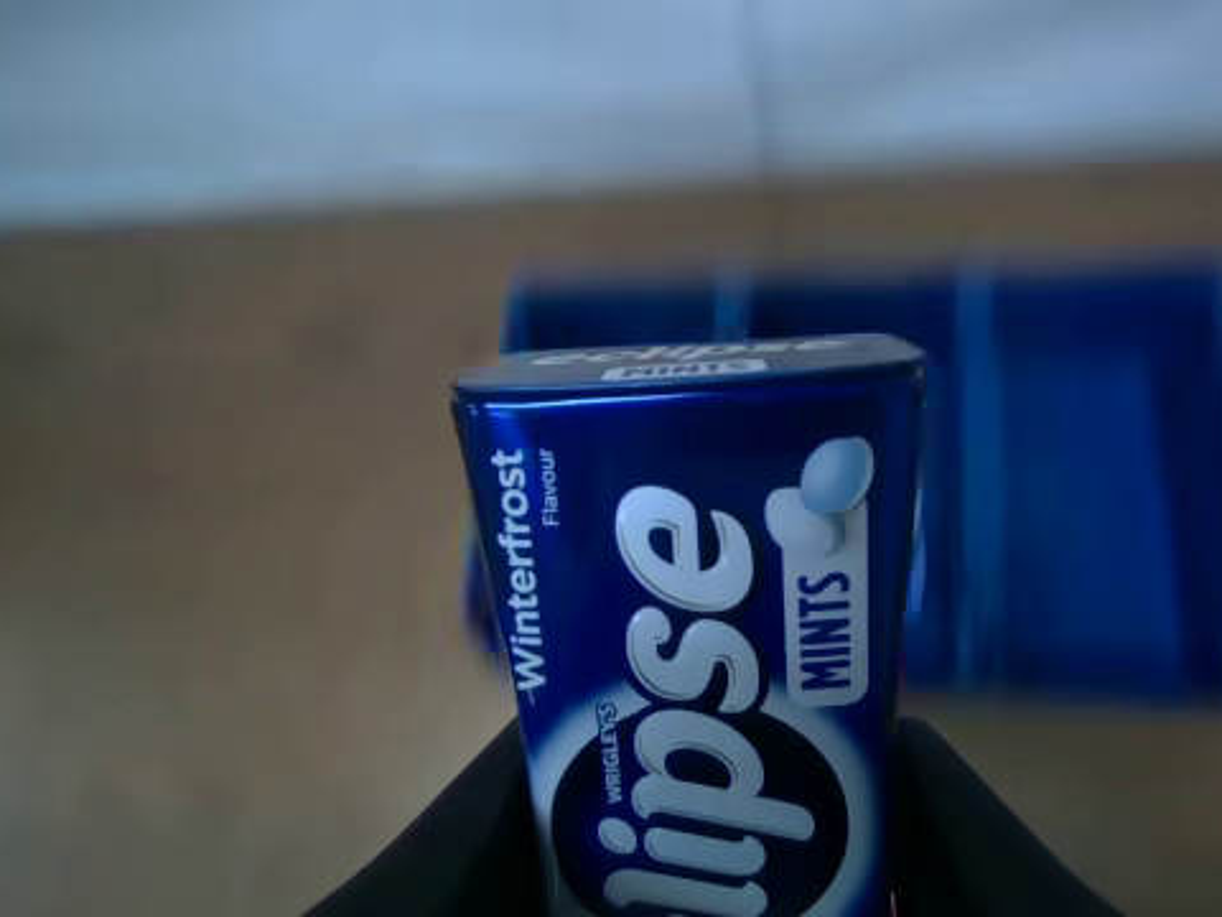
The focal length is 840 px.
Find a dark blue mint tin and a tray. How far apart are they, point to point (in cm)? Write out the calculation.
Dark blue mint tin: pixel (691, 612), depth: about 6.5 cm
Tray: pixel (1101, 510), depth: about 37.7 cm
Difference in the image plane: about 16.8 cm
Depth difference = 37.7 - 6.5 = 31.2 cm
Total distance = sqrt(difference in the image plane^2 + depth difference^2) = sqrt(16.8^2 + 31.2^2) = 35.4 cm
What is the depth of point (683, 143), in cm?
45.6
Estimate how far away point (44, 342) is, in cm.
50.1
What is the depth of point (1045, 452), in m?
0.390
